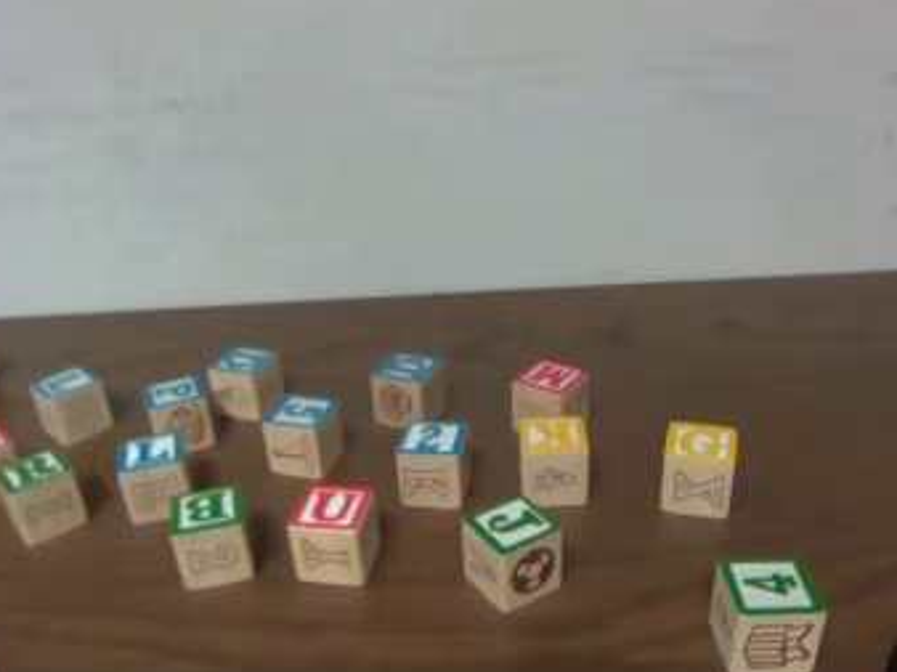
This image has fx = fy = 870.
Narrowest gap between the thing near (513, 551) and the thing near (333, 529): 3.7 cm
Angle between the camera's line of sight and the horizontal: 26 deg
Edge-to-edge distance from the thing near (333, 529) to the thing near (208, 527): 1.8 cm
